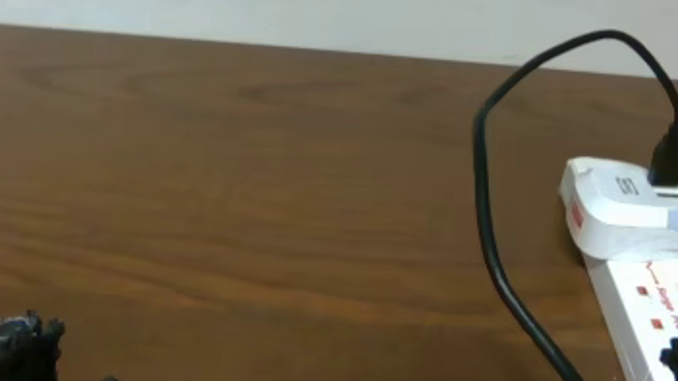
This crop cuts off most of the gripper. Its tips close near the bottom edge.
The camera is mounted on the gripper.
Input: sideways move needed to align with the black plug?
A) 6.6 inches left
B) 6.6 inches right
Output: B)
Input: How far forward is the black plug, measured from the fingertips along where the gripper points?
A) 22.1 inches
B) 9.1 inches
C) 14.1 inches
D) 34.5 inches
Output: B)
